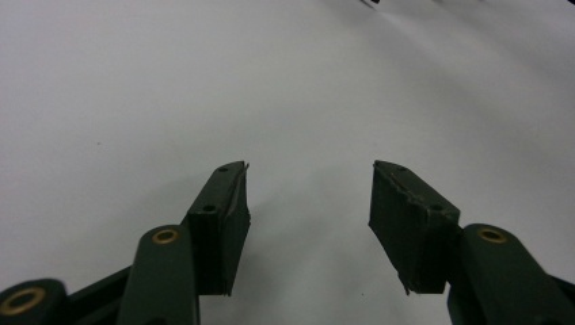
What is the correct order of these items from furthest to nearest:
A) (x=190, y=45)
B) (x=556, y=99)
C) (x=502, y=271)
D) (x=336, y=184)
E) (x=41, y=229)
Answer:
(x=556, y=99) > (x=190, y=45) > (x=336, y=184) > (x=41, y=229) > (x=502, y=271)

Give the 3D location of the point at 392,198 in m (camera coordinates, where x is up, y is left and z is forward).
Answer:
(-0.010, -0.031, 0.085)

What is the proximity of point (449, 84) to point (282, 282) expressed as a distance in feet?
0.627

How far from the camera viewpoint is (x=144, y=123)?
5.33 inches

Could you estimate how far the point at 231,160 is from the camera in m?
0.135

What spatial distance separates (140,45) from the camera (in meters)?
0.165

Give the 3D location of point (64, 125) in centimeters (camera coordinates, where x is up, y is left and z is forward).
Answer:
(1.6, 9.6, 12.6)

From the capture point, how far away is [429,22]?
26.9cm

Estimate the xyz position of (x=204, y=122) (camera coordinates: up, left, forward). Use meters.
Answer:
(0.020, 0.041, 0.144)

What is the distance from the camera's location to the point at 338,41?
21.5 centimetres

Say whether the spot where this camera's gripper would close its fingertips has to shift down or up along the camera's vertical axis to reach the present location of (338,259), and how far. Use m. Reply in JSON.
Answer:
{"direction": "down", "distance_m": 0.032}

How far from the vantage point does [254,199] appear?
12.6cm

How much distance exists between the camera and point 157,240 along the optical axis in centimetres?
6.3

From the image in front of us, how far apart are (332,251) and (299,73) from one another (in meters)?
0.111

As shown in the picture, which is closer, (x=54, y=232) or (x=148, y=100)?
(x=54, y=232)

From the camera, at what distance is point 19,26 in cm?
15.3

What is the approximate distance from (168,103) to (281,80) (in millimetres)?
66

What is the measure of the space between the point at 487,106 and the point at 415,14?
0.119 metres

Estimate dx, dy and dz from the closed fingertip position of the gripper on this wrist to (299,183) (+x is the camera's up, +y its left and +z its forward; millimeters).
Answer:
(-2, 4, 23)

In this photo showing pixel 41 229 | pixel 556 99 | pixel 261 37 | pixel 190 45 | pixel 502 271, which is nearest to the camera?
pixel 502 271

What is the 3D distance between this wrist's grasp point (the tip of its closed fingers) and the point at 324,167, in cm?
3.3

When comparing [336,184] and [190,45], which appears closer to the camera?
[336,184]

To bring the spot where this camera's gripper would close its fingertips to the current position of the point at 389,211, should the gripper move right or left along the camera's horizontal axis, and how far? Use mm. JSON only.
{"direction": "right", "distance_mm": 21}

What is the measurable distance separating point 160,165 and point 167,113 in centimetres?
3.1

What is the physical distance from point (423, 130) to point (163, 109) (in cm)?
14.8

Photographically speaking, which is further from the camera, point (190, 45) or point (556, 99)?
point (556, 99)

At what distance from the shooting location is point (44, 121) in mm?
125
